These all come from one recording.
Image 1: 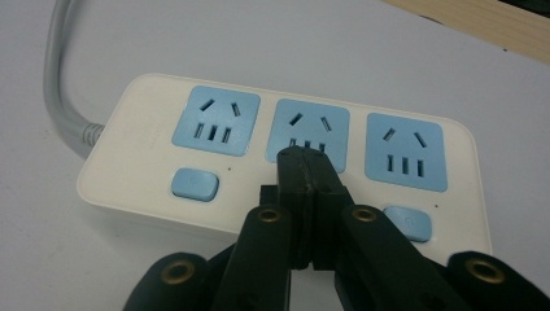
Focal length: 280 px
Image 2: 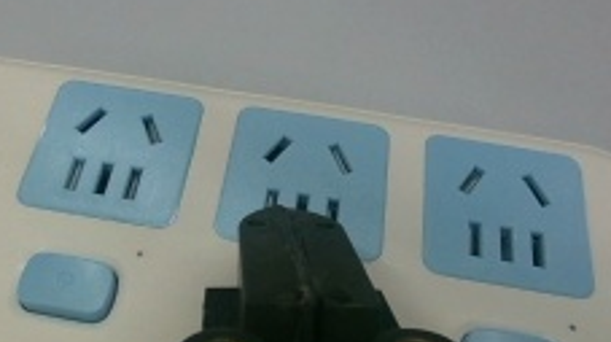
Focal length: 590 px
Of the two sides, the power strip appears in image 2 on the left.
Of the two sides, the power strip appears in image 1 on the left.
